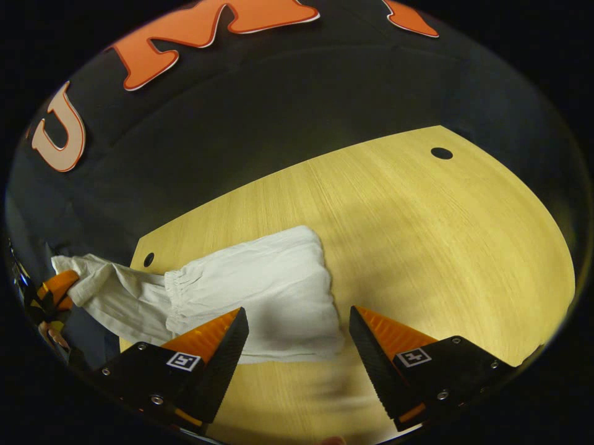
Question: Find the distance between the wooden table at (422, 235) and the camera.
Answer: 26.3 cm

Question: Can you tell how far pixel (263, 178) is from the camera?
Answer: 52.7 cm

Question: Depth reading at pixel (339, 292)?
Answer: 26.0 cm

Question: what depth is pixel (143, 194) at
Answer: 43.7 cm

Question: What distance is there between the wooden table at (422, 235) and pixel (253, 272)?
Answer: 26.9 cm

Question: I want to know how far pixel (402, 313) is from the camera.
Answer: 20.5 cm

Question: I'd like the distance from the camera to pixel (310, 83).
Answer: 29.4 cm

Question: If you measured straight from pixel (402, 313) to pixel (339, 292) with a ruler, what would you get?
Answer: 9.6 cm

